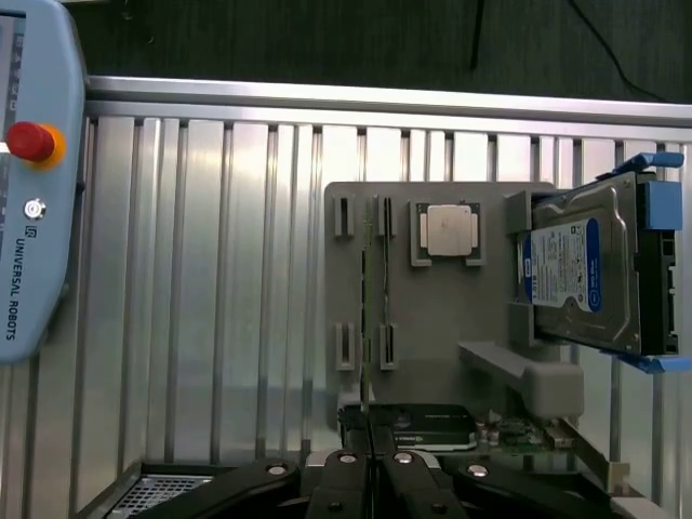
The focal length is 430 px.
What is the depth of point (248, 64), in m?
1.215
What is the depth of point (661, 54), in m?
1.294
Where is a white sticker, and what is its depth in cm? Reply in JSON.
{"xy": [560, 256], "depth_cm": 29.8}
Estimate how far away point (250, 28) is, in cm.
122.2
